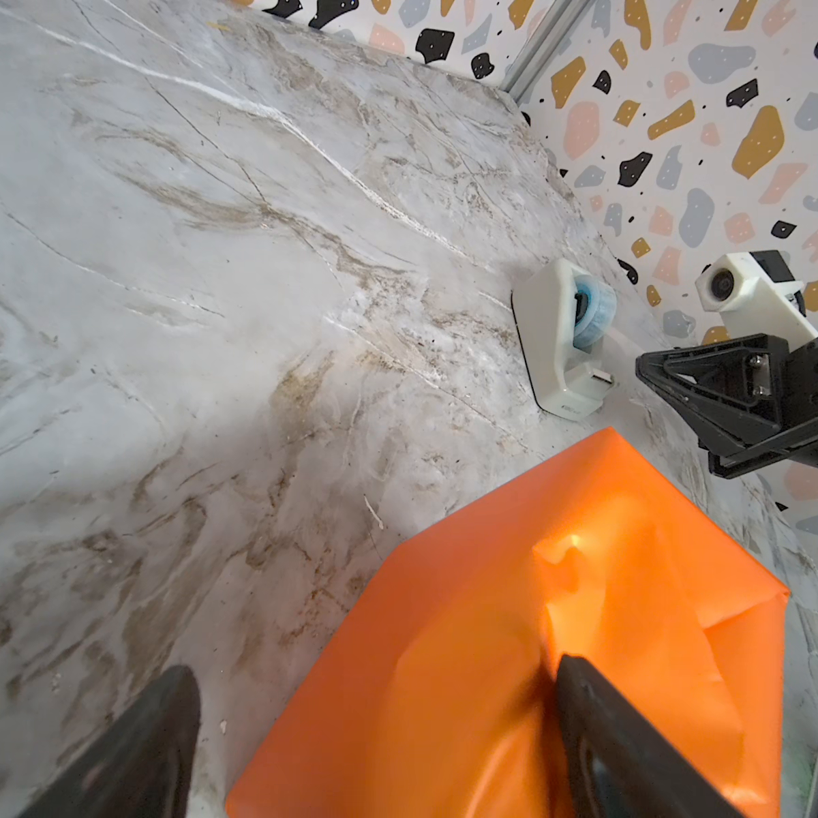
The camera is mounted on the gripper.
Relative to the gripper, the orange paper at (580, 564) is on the right.
